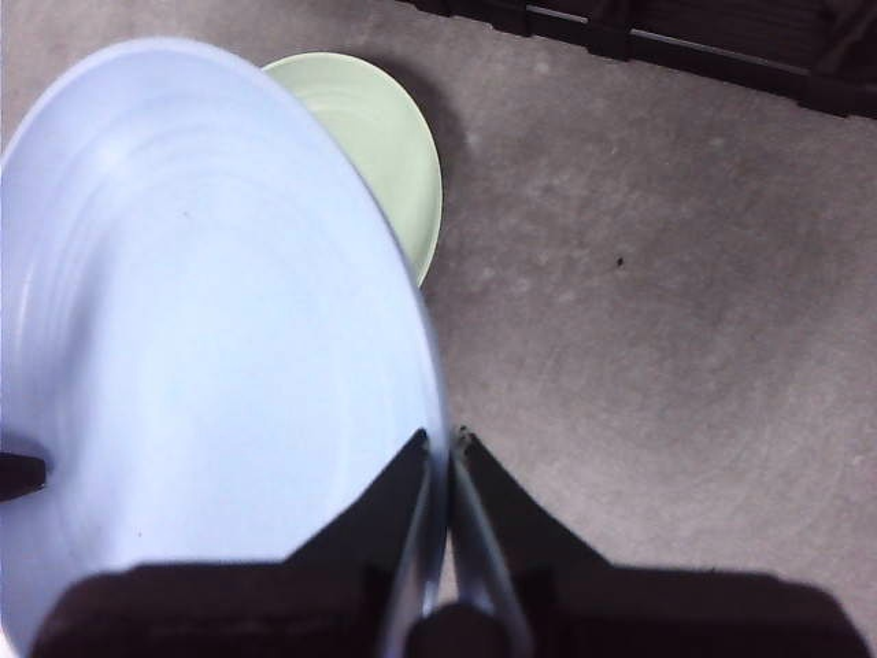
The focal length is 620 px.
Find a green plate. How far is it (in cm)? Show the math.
Location: (363, 108)
Opposite edges: (315, 53), (439, 224)
Span in pixels = √((439 - 315)² + (224 - 53)²) = 211 px
Actual span ≈ 13.6 cm
Depth = focal length · actual span / span in pixels = 620 · 13.6 / 211 = 40.0 cm
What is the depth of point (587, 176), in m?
0.349
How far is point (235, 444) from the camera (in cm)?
18.1
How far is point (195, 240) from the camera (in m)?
0.181
